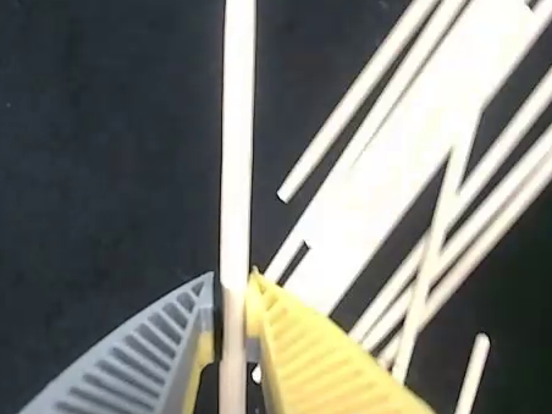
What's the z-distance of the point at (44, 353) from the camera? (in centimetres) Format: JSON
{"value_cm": 23.7}
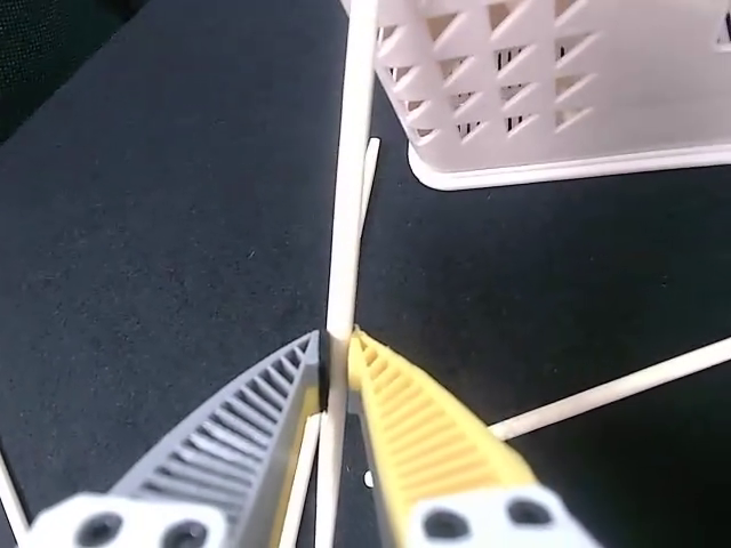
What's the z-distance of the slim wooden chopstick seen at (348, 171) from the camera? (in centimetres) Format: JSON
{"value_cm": 12.3}
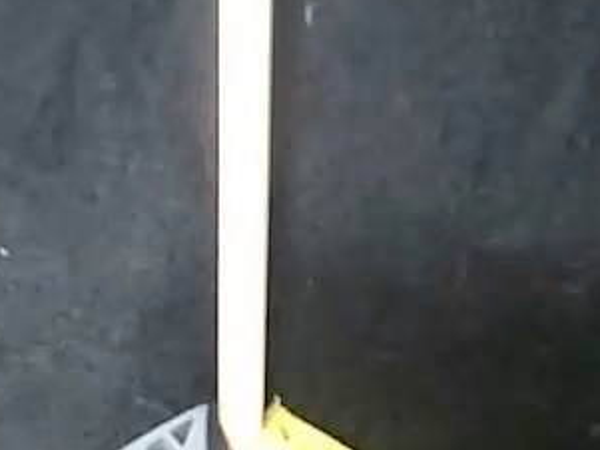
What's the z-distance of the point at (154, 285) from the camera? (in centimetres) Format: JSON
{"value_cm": 11.6}
